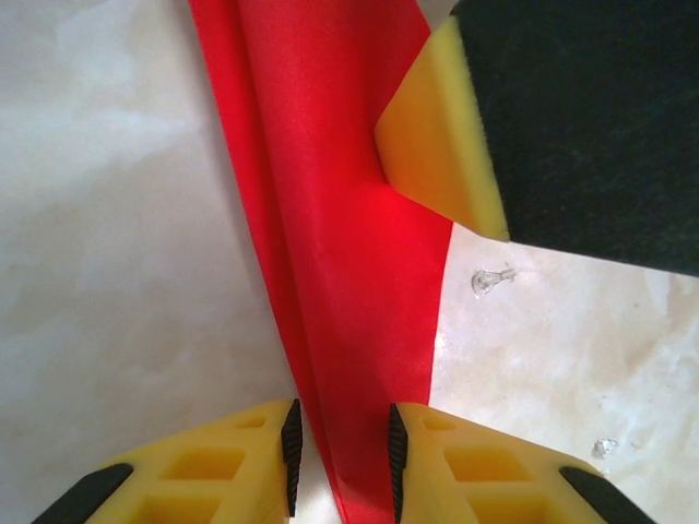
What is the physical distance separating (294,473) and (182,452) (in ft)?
0.099

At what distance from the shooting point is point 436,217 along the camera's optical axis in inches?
4.24

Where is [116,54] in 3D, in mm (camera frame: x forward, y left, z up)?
(83, 44, 41)

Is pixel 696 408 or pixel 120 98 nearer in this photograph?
pixel 120 98

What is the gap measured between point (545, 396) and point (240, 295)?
9.4cm

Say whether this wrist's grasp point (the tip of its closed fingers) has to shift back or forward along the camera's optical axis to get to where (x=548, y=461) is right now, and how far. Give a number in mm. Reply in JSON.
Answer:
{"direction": "back", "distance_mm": 28}

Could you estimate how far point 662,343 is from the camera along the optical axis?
0.141 metres

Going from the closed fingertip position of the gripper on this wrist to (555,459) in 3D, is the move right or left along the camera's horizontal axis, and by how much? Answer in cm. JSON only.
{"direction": "right", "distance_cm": 3.2}

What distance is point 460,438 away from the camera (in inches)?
2.87

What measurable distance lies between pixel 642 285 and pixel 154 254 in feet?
0.469

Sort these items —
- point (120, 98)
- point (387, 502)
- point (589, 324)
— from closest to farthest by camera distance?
point (120, 98)
point (387, 502)
point (589, 324)

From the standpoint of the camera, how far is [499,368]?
0.391 ft

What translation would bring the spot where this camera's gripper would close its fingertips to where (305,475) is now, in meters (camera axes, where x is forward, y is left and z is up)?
(0.009, 0.010, -0.016)

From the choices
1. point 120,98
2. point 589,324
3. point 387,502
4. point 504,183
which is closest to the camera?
point 504,183

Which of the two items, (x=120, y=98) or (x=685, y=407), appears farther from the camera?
(x=685, y=407)

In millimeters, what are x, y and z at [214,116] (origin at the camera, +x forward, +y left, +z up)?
(90, 27, 31)

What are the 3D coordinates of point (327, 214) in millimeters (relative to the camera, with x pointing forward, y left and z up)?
(97, 3, 12)

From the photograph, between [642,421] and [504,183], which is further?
[642,421]

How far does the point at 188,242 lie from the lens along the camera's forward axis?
90mm

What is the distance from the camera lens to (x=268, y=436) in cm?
7.4

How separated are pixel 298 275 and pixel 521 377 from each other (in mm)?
72

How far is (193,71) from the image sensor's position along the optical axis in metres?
0.088

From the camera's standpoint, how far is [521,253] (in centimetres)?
11.9

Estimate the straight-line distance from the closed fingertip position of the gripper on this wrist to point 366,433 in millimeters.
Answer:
14

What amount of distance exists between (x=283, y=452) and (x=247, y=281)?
0.119 feet

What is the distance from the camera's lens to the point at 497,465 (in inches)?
2.79

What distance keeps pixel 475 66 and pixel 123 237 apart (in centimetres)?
7.1
